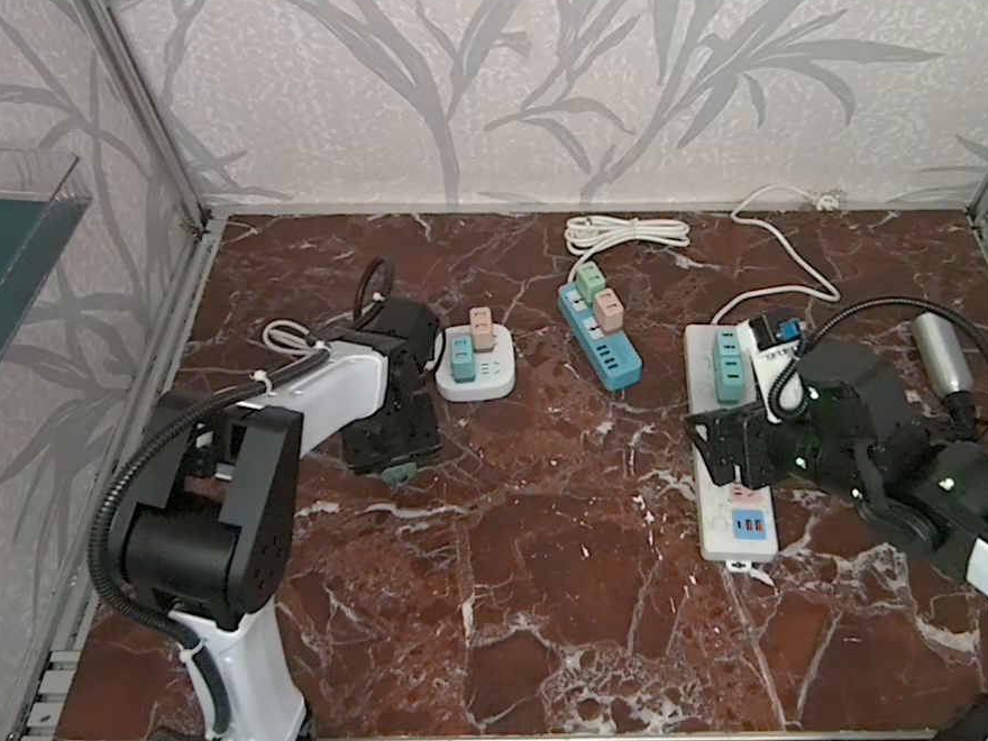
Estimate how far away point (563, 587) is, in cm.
89.1
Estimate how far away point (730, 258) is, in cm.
120.1
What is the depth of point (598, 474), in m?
0.97
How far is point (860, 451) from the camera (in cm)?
58.8
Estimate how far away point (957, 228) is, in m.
1.24
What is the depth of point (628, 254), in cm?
119.7
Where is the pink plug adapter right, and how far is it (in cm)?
(609, 309), 103.8 cm
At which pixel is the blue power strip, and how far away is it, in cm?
(610, 357), 104.8 cm
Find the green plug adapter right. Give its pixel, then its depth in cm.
(591, 281), 107.0 cm
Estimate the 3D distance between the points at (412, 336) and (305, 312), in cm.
36.7
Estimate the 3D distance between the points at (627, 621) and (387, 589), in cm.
25.7
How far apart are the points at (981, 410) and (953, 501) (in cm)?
54.9
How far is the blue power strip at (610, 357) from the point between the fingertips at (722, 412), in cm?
26.2
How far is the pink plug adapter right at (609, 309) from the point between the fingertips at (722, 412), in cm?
26.9
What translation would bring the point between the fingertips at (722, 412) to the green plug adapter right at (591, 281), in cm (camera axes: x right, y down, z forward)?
-11.6, -12.9, 26.5
